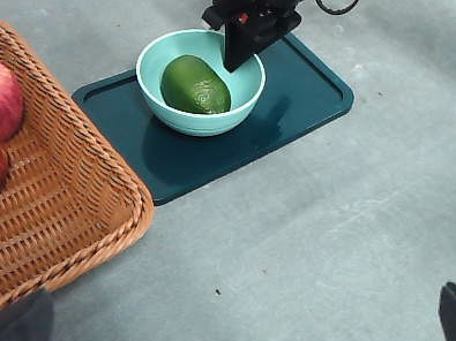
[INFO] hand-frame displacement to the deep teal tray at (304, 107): Right 2.3 inches, then down 2.3 inches, then forward 17.4 inches.
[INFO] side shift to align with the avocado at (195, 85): Left 2.0 inches.
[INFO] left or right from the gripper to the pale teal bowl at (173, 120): Left.
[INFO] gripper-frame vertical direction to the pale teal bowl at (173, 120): Down.
